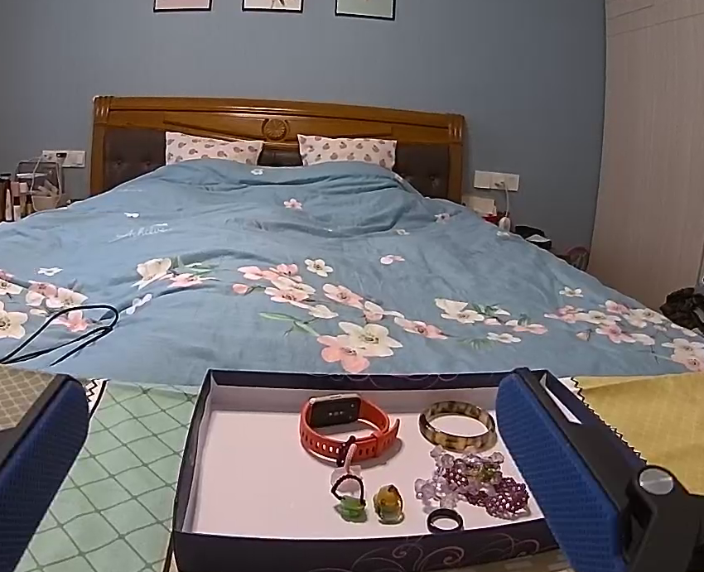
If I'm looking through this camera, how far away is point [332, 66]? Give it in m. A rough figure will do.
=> Around 2.3 meters.
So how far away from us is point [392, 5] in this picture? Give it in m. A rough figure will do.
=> Around 2.2 meters.
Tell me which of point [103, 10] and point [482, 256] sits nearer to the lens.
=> Point [482, 256].
